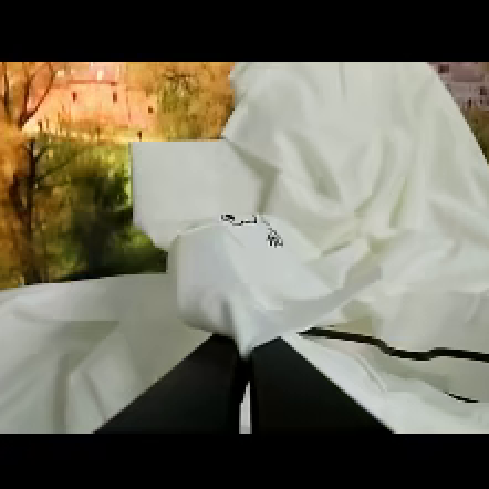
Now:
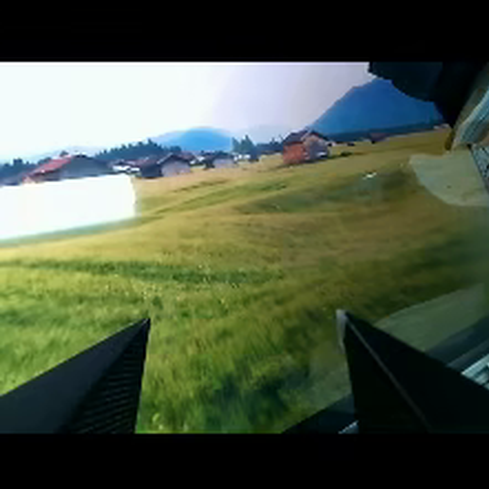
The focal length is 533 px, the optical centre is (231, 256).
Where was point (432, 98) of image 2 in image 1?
out of view
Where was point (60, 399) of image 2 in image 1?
on the gripper
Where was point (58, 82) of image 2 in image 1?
out of view
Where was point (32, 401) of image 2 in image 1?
on the gripper
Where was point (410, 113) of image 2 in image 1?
out of view
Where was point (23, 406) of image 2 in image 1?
on the gripper
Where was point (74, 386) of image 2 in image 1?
on the gripper
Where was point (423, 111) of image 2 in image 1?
out of view
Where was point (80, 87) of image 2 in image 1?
out of view
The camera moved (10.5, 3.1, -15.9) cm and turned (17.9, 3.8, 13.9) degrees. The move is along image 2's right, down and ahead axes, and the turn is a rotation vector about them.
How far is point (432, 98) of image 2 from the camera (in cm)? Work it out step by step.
Match in image 1: out of view, so can't triangulate
Depth ≈ 108.8 cm
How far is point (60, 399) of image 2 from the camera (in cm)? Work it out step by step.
Match in image 1: it moves with the camera, so can't triangulate
Depth ≈ 10.5 cm
